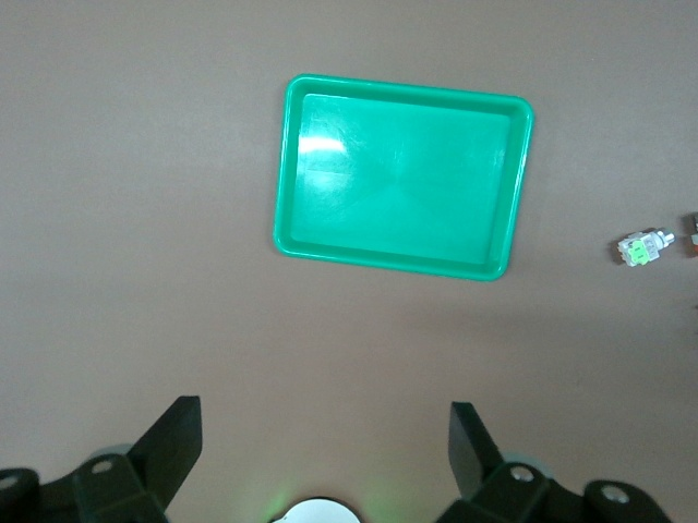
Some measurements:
**Question:** Tell me the width of the green tray in the real world. Tell me briefly.
**Answer:** I'd estimate 33.6 cm.

